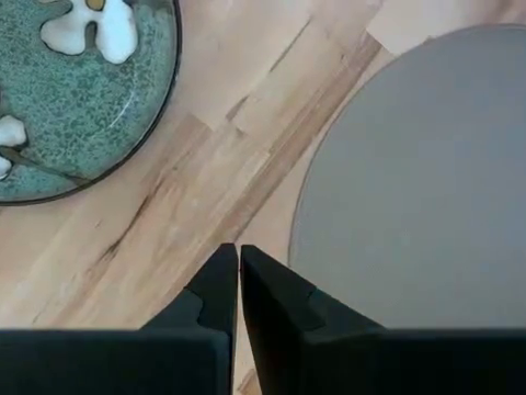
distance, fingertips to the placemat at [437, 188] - 25 cm
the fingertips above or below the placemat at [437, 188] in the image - below
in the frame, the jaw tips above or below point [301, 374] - above
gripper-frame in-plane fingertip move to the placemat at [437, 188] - right 17 cm / down 3 cm
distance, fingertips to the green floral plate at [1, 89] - 21 cm
